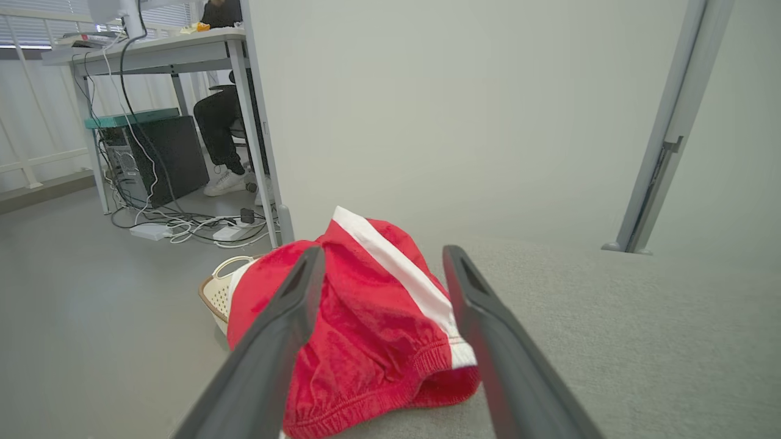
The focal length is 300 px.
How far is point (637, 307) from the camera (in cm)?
31.4
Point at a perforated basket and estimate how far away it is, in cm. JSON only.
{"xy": [212, 291], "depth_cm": 77.0}
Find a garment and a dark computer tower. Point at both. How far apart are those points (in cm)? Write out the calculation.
Garment: pixel (386, 360), depth ≈ 20.2 cm
Dark computer tower: pixel (172, 135), depth ≈ 165.3 cm
Difference across the image ≈ 138.1 cm
Depth difference = 165.3 - 20.2 = 145.1 cm
Distance = √(difference across the image² + depth difference²) = √(138.1² + 145.1²) = 200.3 cm
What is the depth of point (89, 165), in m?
2.040
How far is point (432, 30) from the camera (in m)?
0.662
